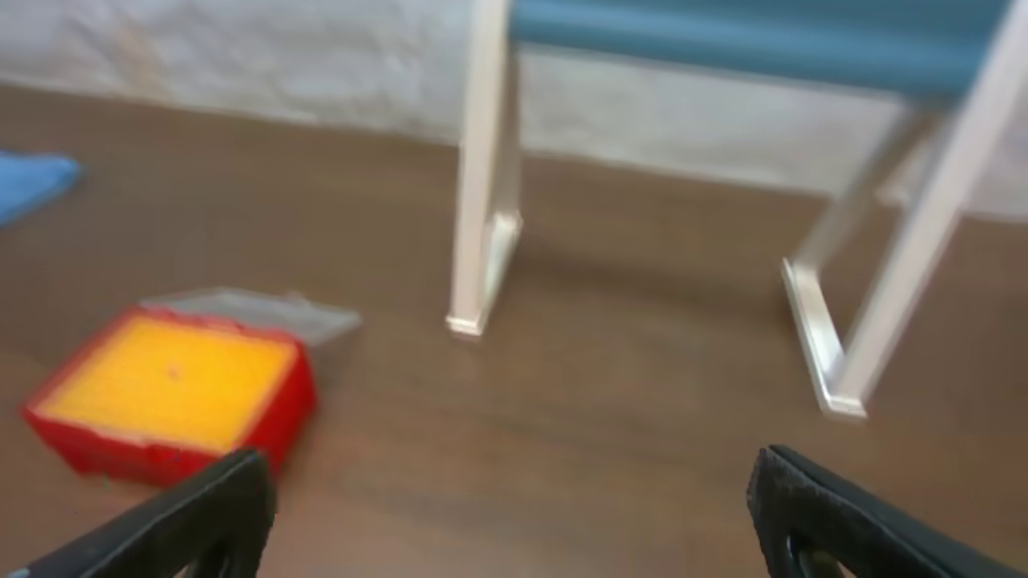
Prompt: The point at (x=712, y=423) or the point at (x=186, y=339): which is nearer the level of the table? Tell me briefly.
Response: It's the point at (x=712, y=423).

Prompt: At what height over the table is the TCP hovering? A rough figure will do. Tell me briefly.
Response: The tips are 9 inches up.

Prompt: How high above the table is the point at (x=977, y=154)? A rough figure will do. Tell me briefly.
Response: It's 7 inches up.

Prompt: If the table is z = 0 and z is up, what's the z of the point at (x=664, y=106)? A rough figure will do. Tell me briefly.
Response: Its height is 3 inches.

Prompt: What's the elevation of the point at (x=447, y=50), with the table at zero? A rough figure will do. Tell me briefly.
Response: Its height is 4 inches.

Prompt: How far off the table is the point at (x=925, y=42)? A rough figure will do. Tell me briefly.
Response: Its height is 9 inches.

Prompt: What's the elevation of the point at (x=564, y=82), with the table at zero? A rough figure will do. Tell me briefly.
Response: It's 3 inches up.

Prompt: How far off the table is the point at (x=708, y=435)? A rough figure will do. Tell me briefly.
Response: It's 0 inches up.

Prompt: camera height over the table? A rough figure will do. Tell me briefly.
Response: The camera is at 12 inches.

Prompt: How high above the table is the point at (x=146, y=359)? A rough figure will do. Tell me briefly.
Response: Its height is 2 inches.

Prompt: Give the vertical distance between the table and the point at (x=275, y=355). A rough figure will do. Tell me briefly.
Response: Its height is 2 inches.

